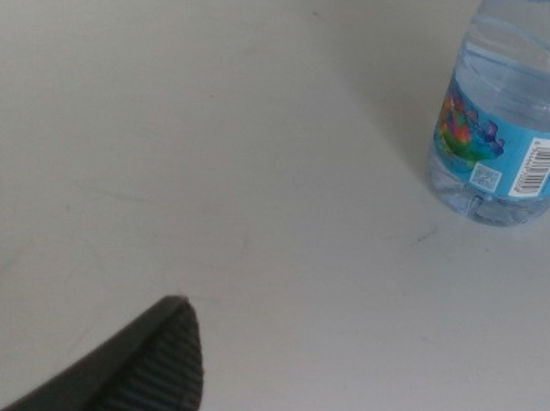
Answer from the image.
Input: Forward distance along the tool axis, fingertips to the bottle @ x=549, y=34 (inches)?
Output: 6.0
Input: How far ahead along the tool axis is the blue label @ x=510, y=160 from the TCP (inches)?
Output: 6.2
Input: does the tool need to go right to center on the bottle @ x=549, y=34
Write 1 for yes and 0 for no.
Output: 1
Input: Could you work out how far sideways the hand has to go to line up with the blue label @ x=510, y=160 (inches)? Use signs: + is right.
Output: 1.9
Input: The bottle @ x=549, y=34 relative to the end effector axis, up/down, as seen from the wrist camera (inches)? Use signs: + is up.
Output: 1.1
